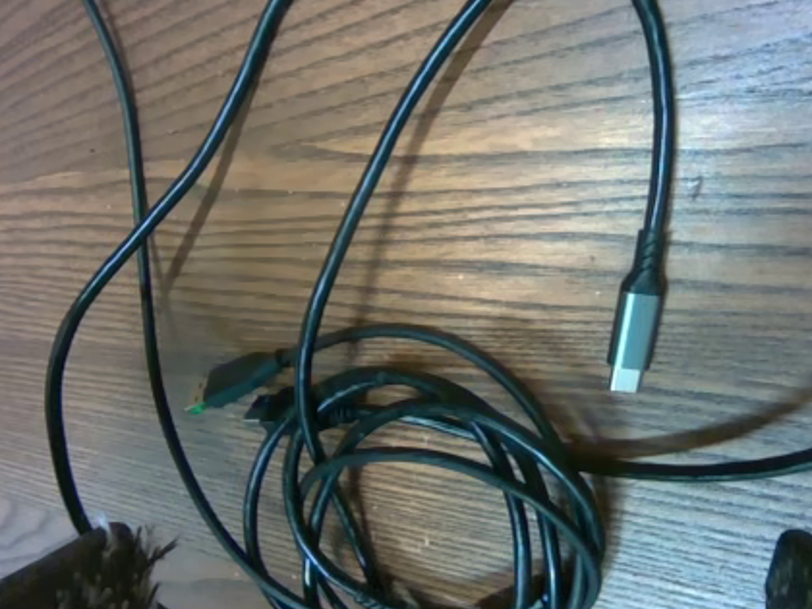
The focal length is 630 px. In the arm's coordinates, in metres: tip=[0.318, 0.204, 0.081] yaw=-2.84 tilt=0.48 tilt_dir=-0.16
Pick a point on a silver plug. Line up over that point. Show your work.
Silver plug: pixel (631, 341)
Spot straight below the gripper: (603, 391)
Offset right in the picture: about 0.008 m
Offset up in the picture: about 0.018 m
Picture right, in the arm's axes = (cos(yaw), sin(yaw)) = (cos(-2.84), sin(-2.84)) = (-0.955, -0.297)
Picture up, in the arm's axes = (-sin(yaw), cos(yaw)) = (0.297, -0.955)
Move = offset right * picture right + offset up * picture up = 0.008 * (-0.955, -0.297) + 0.018 * (0.297, -0.955) = (-0.002, -0.020) m
New position = tip + move = (0.318, 0.204) + (-0.002, -0.020) = (0.316, 0.184) m
Length of the move = sqrt((-0.002)^2 + (-0.020)^2) = 0.02010 m
Lined up already (within 0.02 m)? 0.02010 >= 0.02, so no
